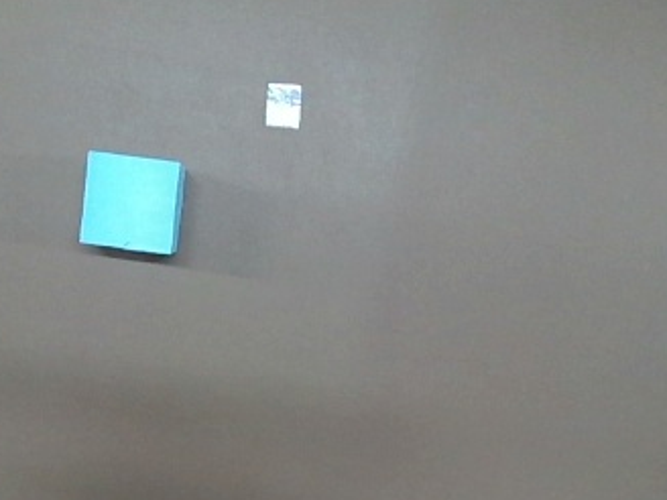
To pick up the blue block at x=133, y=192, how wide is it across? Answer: 6.5 cm
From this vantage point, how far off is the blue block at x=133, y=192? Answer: 53.1 cm
